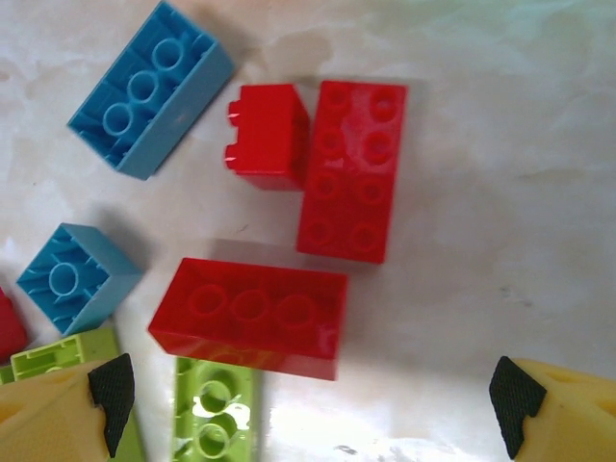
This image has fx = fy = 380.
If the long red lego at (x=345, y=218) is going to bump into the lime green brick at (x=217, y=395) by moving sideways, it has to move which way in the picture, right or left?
Left.
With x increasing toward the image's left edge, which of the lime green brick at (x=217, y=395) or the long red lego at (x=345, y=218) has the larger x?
The lime green brick.
